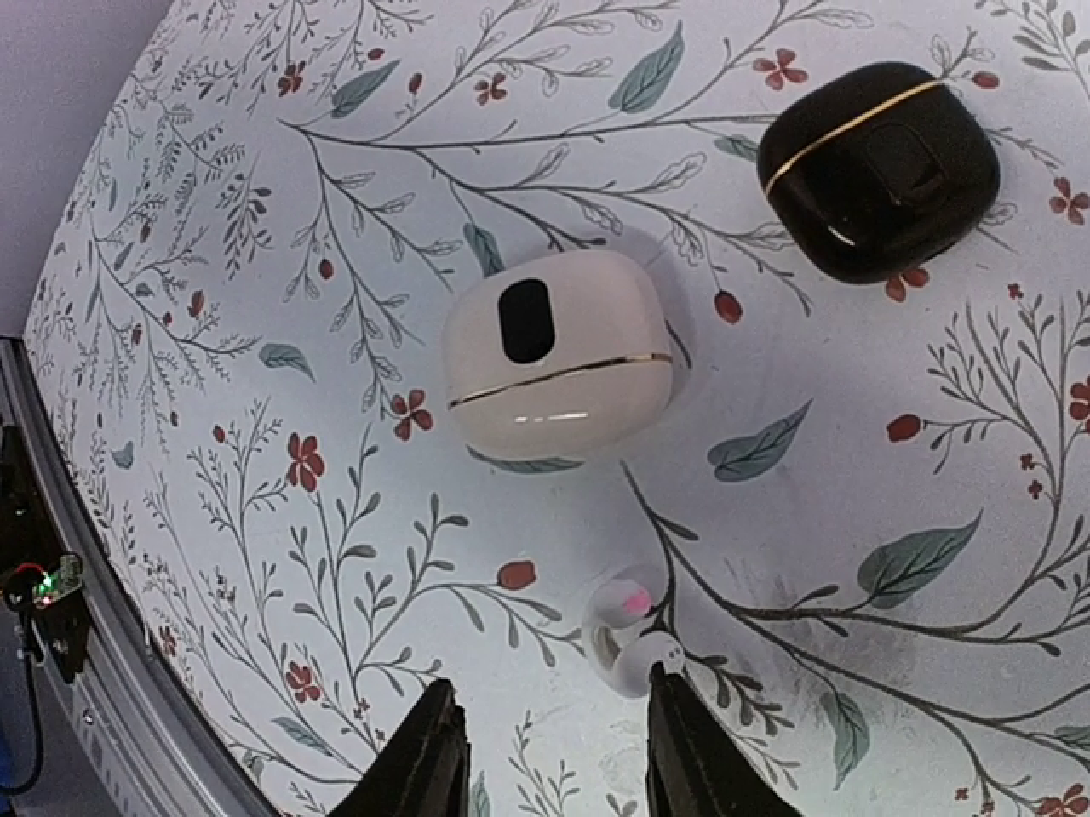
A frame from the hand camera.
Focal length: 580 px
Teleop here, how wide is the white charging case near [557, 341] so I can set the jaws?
0.050 m
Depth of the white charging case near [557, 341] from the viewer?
0.120 m
